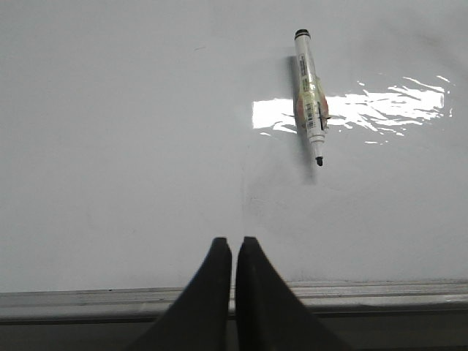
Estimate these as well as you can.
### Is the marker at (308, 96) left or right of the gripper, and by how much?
7.0 cm to the right.

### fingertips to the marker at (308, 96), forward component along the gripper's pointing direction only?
22.3 cm.

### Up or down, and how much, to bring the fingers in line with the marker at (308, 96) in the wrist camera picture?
1.3 cm up.

